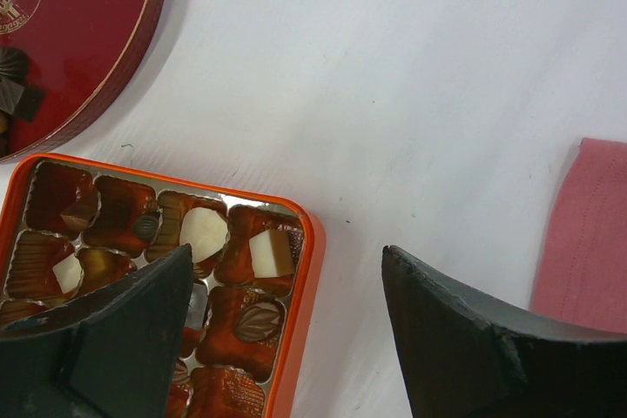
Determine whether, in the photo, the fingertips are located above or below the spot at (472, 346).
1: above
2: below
1
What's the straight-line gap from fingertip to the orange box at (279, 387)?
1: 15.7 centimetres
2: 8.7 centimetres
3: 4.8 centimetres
2
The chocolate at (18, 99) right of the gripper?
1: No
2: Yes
1
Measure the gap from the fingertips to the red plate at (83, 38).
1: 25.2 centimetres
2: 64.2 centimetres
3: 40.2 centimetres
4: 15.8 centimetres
1
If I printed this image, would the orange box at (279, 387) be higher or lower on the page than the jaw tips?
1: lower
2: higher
1
